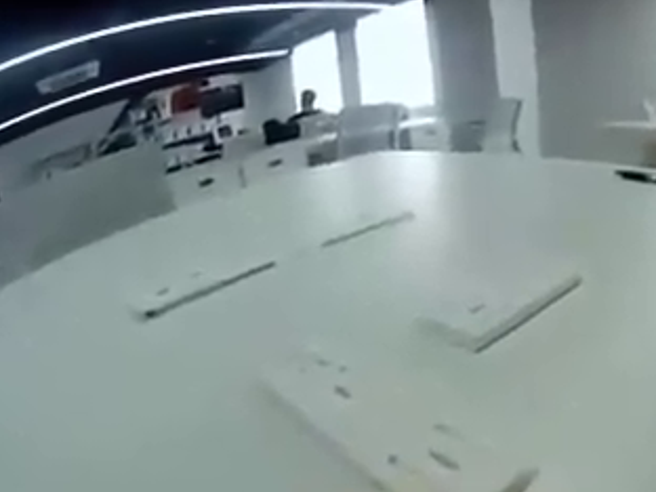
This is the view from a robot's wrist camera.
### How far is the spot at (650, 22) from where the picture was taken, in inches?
Around 138 inches.

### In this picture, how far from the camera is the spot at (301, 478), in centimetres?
That's 16 centimetres.

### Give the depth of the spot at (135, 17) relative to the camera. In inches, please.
Somewhere near 182 inches.

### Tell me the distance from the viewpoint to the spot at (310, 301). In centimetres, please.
Around 32 centimetres.

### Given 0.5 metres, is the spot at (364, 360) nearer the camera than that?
Yes

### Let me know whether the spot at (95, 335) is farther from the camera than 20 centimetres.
Yes

